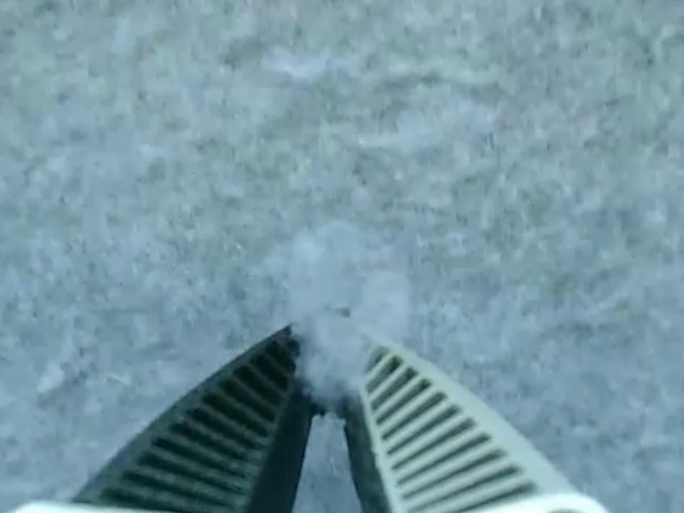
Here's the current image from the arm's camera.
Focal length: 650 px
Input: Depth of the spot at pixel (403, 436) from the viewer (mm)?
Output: Roughly 98 millimeters.
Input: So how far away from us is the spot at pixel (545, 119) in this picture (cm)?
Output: I'd estimate 14.2 centimeters.
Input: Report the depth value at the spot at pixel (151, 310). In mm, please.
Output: Close to 155 millimeters.
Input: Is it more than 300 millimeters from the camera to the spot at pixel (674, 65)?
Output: No.
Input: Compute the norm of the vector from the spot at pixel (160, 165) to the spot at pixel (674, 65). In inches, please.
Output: My estimate is 4.7 inches.
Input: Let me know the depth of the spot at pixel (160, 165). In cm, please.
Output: I'd say 16.0 centimeters.
